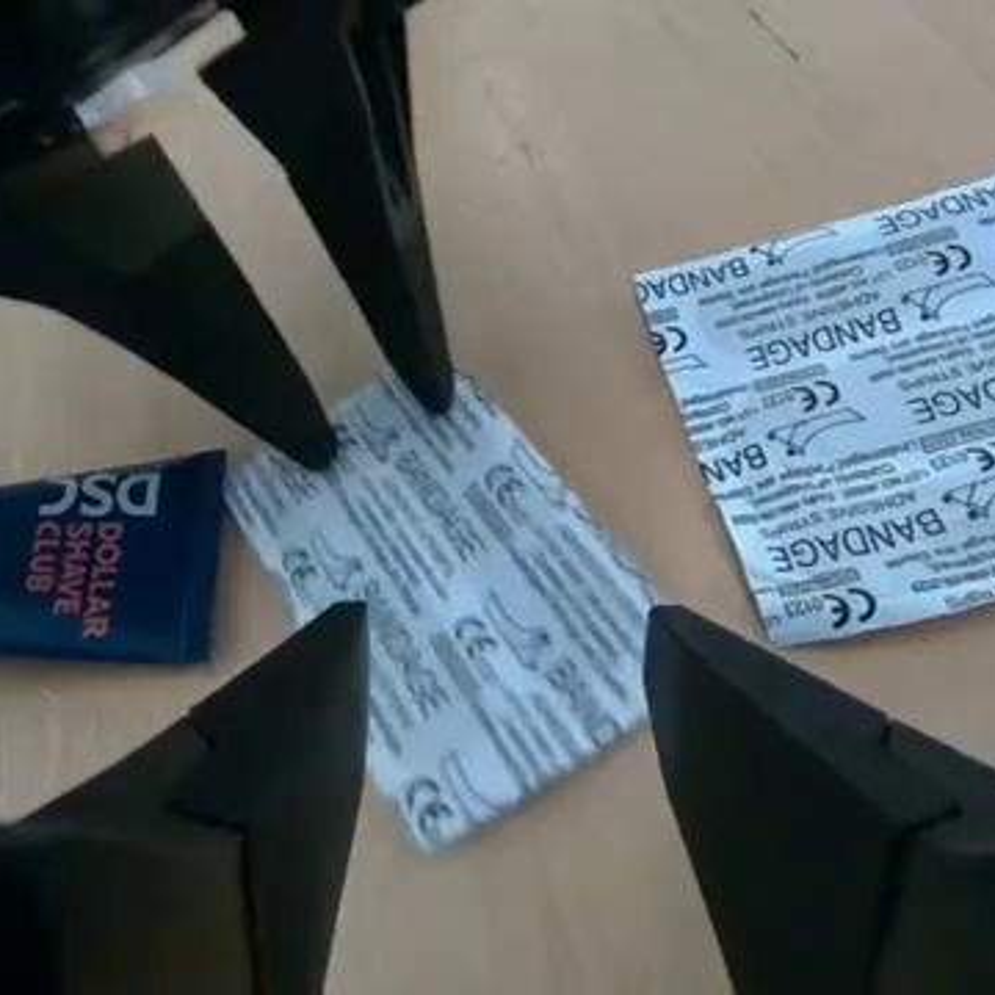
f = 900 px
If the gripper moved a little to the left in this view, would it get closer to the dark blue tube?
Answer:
yes
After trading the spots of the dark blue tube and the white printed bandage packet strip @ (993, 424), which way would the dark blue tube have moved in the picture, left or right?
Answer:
right
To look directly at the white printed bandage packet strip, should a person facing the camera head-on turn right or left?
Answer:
left
